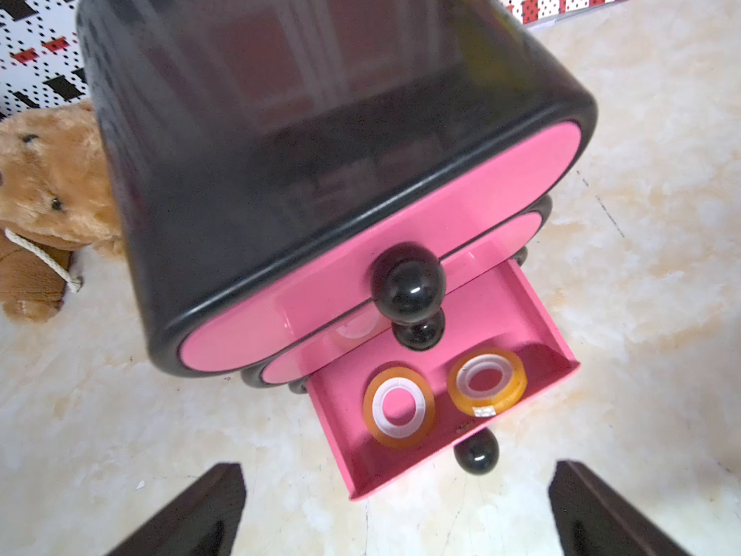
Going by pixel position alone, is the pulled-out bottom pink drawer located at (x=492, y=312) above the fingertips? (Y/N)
Y
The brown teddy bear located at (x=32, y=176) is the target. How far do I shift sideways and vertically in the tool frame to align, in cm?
28.5 cm left, 4.4 cm up
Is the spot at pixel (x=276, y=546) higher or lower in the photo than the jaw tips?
Lower
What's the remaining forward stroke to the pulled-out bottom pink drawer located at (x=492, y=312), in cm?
About 15.5 cm
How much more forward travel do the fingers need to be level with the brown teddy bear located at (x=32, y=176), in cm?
About 21.0 cm
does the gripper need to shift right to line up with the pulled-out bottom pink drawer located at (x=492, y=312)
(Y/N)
Y
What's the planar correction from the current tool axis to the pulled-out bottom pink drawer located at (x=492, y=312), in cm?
7.4 cm right, 4.0 cm down
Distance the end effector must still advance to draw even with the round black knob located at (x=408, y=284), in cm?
About 4.3 cm
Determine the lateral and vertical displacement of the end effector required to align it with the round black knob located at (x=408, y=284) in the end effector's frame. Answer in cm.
0.5 cm right, 3.7 cm up
